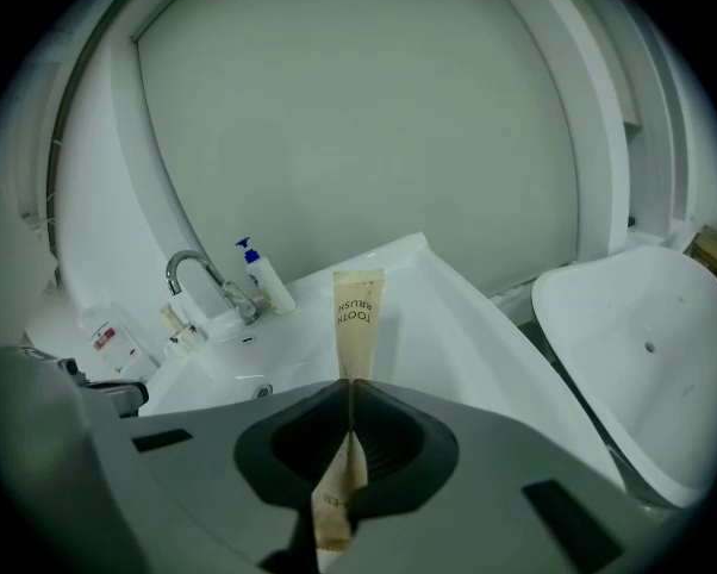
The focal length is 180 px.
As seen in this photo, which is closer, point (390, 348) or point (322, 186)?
point (390, 348)

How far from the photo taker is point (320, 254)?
58.4 cm

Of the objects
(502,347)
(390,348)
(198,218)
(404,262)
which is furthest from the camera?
(198,218)

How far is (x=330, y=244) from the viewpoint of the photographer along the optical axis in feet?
1.862

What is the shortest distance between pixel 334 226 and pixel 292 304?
0.898ft

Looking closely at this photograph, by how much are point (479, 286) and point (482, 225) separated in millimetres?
227

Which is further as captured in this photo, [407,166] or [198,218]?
[198,218]

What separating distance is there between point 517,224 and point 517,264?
157mm

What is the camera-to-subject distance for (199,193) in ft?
1.594

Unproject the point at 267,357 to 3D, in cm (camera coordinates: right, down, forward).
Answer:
(-24.8, 19.3, 43.9)

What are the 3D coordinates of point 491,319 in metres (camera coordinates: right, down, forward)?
(0.154, 0.037, 0.179)

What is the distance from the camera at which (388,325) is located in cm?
26.5

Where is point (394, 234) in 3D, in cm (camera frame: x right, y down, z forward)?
(11.3, -16.5, 54.1)

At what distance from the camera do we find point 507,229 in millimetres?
503

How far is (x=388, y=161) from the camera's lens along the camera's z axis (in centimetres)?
44.6

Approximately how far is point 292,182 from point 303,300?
1.175 ft

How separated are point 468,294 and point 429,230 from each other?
0.362 m

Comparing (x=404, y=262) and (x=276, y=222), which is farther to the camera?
(x=276, y=222)

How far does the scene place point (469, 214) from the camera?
1.632ft

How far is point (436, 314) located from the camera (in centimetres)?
23.2

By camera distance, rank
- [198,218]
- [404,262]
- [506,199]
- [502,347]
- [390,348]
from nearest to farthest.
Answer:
1. [502,347]
2. [390,348]
3. [404,262]
4. [506,199]
5. [198,218]

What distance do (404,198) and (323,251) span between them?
11.93 inches

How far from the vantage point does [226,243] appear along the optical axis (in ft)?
1.885
